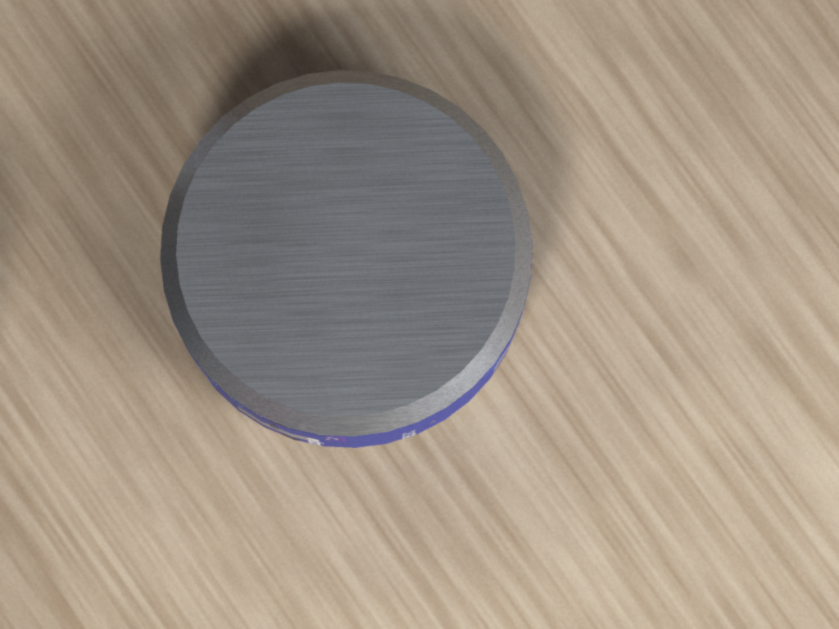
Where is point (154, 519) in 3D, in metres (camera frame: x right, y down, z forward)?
(-0.063, 0.049, 0.575)

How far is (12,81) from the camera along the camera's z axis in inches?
23.28

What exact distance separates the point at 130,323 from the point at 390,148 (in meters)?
0.08

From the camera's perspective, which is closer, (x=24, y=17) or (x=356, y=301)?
(x=356, y=301)

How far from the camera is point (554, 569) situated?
574 millimetres

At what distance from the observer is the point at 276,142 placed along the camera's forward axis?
0.55 metres

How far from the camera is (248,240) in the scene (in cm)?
55.0

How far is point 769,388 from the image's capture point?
581 mm

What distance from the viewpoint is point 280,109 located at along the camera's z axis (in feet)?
1.82

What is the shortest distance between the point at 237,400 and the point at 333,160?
5.9cm

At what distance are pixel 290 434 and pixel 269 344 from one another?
2.7 centimetres

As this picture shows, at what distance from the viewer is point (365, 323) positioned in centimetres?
54.7

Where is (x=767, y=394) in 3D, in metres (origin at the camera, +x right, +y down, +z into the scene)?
(0.083, 0.019, 0.581)

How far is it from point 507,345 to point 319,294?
0.04 metres

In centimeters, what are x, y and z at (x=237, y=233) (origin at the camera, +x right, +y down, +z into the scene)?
(-4.1, -1.8, 55.0)

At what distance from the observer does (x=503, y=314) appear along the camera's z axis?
54.8cm

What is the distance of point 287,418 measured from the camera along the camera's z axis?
54.6 cm

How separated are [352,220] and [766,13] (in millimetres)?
122

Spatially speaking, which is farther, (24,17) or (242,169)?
(24,17)

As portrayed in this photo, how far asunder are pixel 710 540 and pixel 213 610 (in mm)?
119
